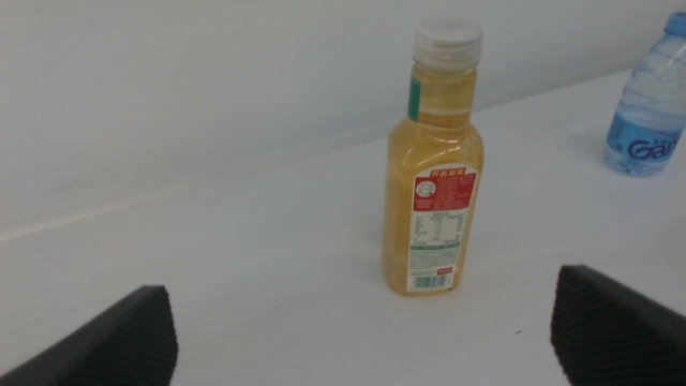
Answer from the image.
Query: What lateral offset separates the bottle at column 434, row 165 from the gripper's fingertips (m)? Answer in a sentence.
Result: Compared with the fingertips, the bottle at column 434, row 165 sits off to the side by 0.054 meters to the right.
Query: What's the along-axis gap between the gripper tips and the bottle at column 434, row 165 (m)? Answer in a sentence.
Result: Along the gripper's pointing direction, the bottle at column 434, row 165 lies ahead of the fingertips by 0.193 meters.
